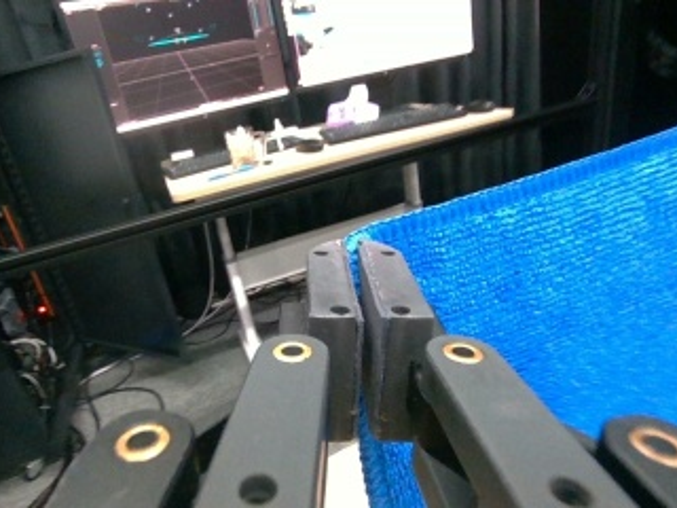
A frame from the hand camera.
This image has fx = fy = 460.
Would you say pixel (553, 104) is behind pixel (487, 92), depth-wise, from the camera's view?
no
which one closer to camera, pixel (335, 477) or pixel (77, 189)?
Of pixel (335, 477) and pixel (77, 189), the one in front from the camera's view is pixel (335, 477).
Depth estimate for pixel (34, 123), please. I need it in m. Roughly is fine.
Pixel (34, 123) appears at a camera distance of 1.4 meters.
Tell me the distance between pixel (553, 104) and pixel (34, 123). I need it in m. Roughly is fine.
The vector from pixel (553, 104) to pixel (34, 123) has a length of 1.5 meters.
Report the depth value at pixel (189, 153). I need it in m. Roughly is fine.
Pixel (189, 153) is at a depth of 1.4 meters.
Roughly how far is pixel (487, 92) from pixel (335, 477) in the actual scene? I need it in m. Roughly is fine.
From pixel (487, 92) to pixel (335, 477) it is 2.3 meters.
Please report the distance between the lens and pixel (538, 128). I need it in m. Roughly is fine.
Pixel (538, 128) appears at a camera distance of 1.3 meters.
